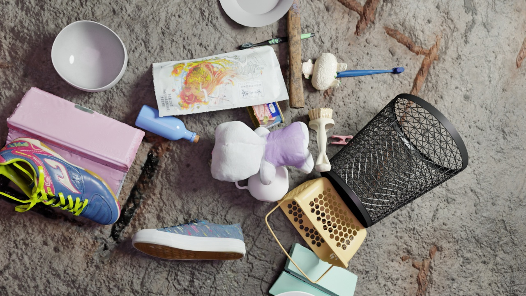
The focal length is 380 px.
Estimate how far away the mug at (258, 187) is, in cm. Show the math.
Opposite edges: (236, 187), (288, 171)
True span ≈ 11.8 cm
Span in pixels = √((288 - 236)² + (187 - 171)²) = 54 px
Depth = focal length × true span / span in pixels = 380 × 11.8 / 54 = 83.0 cm
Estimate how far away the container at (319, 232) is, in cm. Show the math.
Opposite edges: (289, 191), (346, 268)
True span ≈ 21.0 cm
Span in pixels = √((346 - 289)² + (268 - 191)²) = 96 px
Depth = focal length × true span / span in pixels = 380 × 21.0 / 96 = 83.1 cm
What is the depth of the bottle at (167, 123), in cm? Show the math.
Opposite edges: (138, 114), (198, 140)
True span ≈ 13.8 cm
Span in pixels = √((198 - 138)² + (140 - 114)²) = 65 px
Depth = focal length × true span / span in pixels = 380 × 13.8 / 65 = 80.7 cm
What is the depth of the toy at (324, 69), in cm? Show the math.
Opposite edges: (301, 68), (346, 68)
True span ≈ 10.5 cm
Span in pixels = 346 - 301 = 45 px
Depth = focal length × true span / span in pixels = 380 × 10.5 / 45 = 88.7 cm
